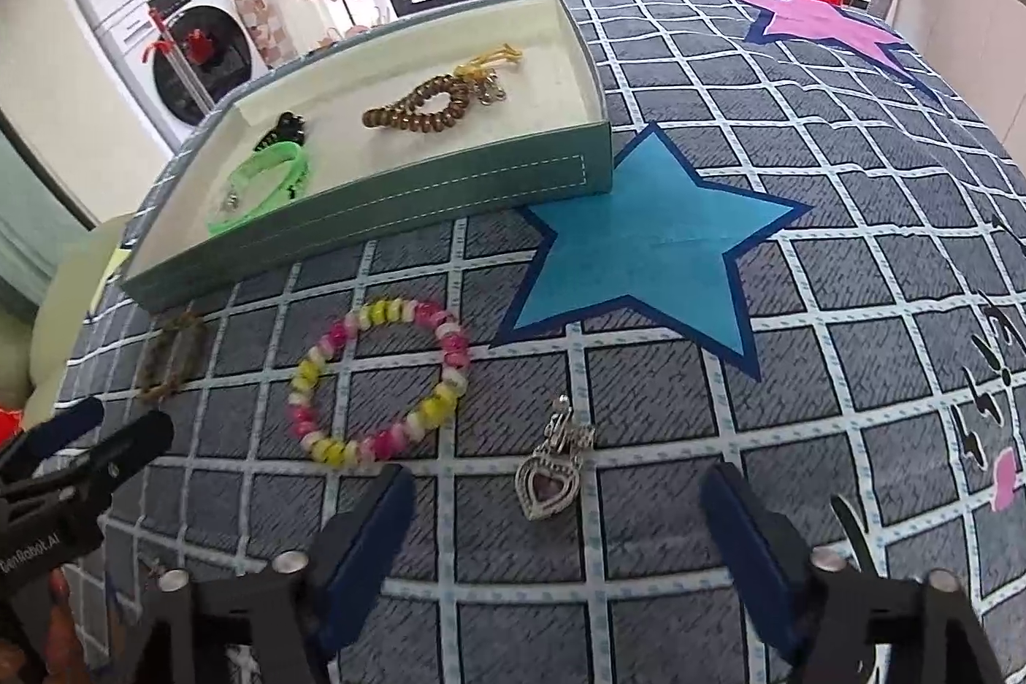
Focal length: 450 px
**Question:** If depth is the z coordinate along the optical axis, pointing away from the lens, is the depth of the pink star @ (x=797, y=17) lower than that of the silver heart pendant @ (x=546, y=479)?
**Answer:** No.

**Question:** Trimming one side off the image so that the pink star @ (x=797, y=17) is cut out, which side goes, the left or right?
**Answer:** Right.

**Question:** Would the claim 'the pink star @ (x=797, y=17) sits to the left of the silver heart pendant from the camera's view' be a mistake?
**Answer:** Yes.

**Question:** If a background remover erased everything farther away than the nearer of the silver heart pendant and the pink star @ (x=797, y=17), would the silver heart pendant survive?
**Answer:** Yes.

